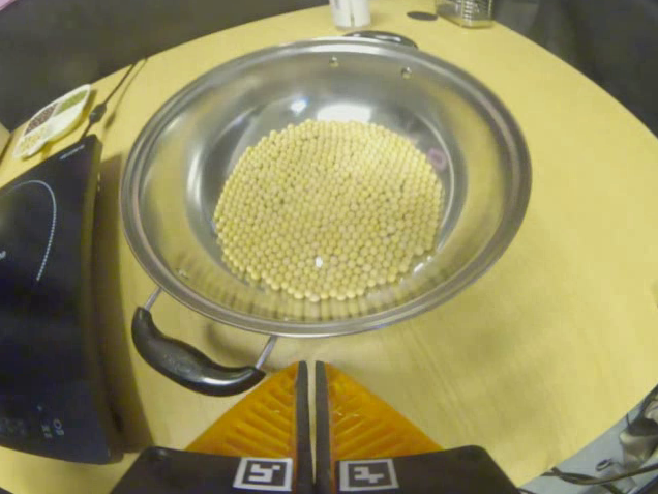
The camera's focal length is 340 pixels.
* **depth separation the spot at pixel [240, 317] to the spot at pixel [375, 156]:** 11 centimetres
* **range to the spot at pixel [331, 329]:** 14 centimetres
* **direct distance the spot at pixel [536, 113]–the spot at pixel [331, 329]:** 36 centimetres
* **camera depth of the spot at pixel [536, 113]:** 30 centimetres
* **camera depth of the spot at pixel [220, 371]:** 16 centimetres
